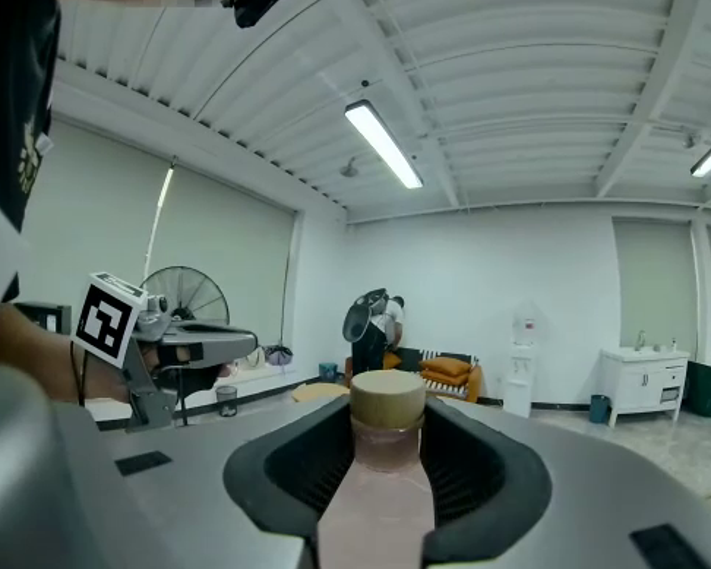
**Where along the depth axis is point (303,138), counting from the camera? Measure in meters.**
2.16 m.

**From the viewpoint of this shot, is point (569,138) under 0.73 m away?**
No.

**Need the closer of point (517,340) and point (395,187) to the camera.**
Point (517,340).

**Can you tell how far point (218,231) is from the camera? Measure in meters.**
2.49 m.

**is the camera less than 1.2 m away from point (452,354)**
No.

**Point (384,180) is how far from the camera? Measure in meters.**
2.88 m.

